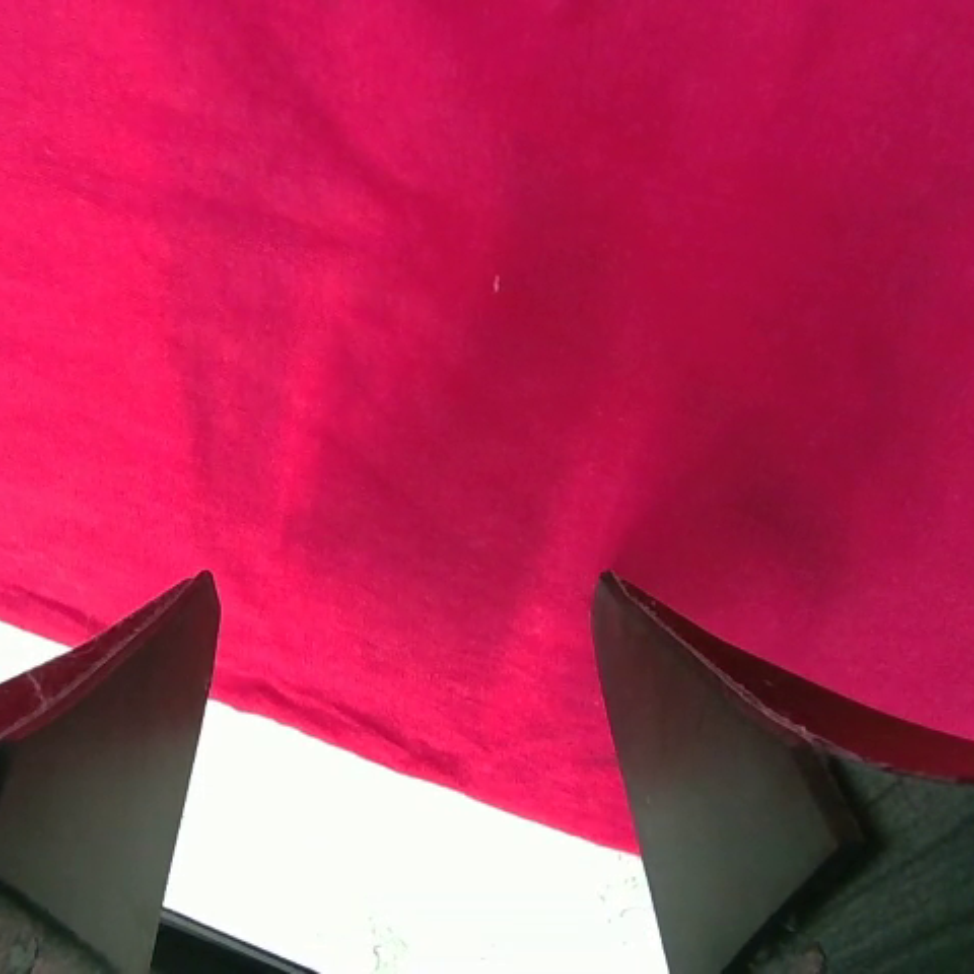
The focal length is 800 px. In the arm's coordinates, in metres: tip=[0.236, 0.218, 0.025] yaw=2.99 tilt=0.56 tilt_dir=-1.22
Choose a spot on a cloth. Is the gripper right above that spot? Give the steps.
Cloth: at (404, 315)
Where the gripper would land: (422, 566)
Error right in the picture ≈ -0.003 m
Error up in the picture ≈ 0.051 m
Picture right, in the arm's axes = (cos(yaw), sin(yaw)) = (cos(2.99), sin(2.99)) = (-0.989, 0.151)
Picture up, in the arm's axes = (-sin(yaw), cos(yaw)) = (-0.151, -0.989)
Move = error right · picture right + error up · picture up = -0.003 · (-0.989, 0.151) + 0.051 · (-0.151, -0.989) = (-0.005, -0.051) m
New position = tip + move = (0.236, 0.218) + (-0.005, -0.051) = (0.231, 0.167) m
Length of the move = √((-0.005)² + (-0.051)²) = 0.051 m
Lined up (within 0.02 m)? 0.051 ≥ 0.02, so no
